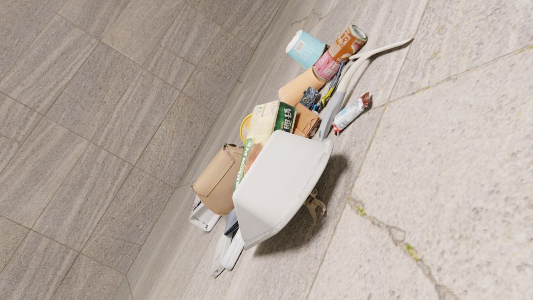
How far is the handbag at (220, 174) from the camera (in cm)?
108.3
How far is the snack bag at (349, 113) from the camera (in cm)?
75.1
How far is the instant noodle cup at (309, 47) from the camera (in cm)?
113.3
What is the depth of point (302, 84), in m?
1.027
